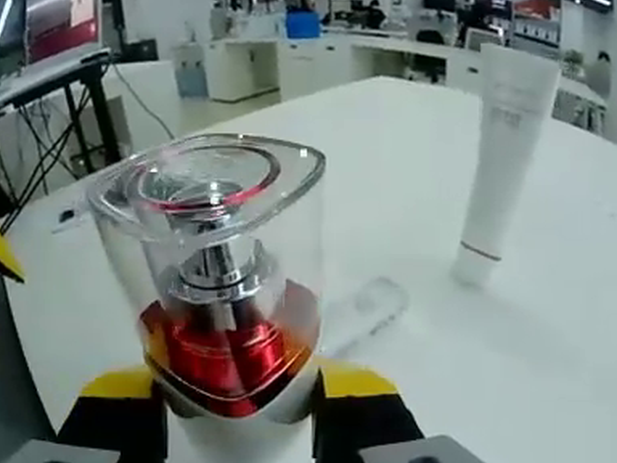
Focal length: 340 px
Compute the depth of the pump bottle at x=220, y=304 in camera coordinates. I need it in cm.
About 6.7 cm from the camera.
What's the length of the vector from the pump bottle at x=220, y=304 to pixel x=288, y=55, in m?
Somewhere around 3.124 m.
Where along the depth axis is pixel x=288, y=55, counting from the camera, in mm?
2758 mm, roughly.
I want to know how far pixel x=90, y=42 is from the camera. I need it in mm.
It's about 433 mm away.
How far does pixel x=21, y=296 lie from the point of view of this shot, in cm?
It's about 23.3 cm away.
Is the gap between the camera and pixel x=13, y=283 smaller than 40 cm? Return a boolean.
True
